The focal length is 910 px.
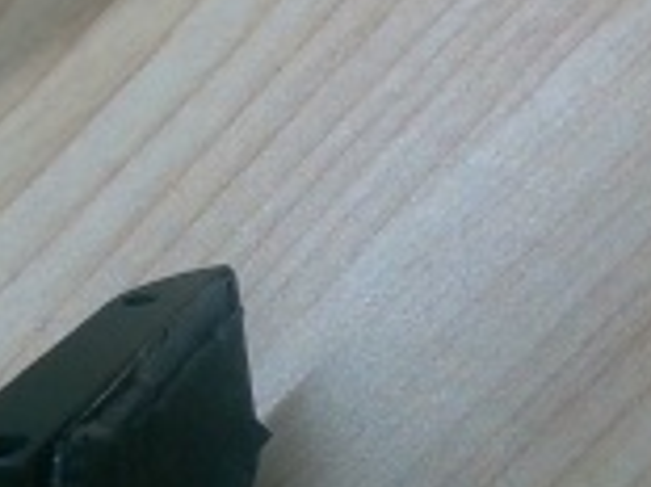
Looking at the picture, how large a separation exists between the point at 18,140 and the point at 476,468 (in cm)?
7.6

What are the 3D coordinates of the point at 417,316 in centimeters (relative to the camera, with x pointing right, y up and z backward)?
(1.1, -0.9, -10.8)

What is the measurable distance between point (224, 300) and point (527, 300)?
0.119 feet

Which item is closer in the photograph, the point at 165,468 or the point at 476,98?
the point at 165,468

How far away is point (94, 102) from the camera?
0.135 m

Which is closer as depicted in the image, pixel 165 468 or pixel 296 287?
pixel 165 468

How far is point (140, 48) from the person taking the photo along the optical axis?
138mm

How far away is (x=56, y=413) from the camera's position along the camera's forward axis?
7.1 cm

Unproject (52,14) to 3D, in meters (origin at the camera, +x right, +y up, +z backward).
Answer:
(-0.037, 0.032, -0.144)

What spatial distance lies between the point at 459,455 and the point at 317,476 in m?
0.016

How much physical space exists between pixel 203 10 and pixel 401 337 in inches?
2.34

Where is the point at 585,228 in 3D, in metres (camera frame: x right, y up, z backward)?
(0.032, 0.002, -0.109)

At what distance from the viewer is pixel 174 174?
4.96 inches

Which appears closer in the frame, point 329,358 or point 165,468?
point 165,468

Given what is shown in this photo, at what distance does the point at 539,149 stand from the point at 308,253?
32 millimetres

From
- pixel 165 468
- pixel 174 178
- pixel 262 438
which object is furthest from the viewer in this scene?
pixel 174 178

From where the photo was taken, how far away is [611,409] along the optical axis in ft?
0.319

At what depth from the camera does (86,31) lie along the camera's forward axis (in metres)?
0.142

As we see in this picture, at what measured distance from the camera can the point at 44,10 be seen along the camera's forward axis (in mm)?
145

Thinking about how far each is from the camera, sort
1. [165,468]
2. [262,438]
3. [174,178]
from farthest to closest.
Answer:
[174,178]
[262,438]
[165,468]

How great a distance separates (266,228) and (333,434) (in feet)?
0.095

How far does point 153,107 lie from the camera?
13.2cm

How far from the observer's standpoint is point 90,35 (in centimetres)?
14.1
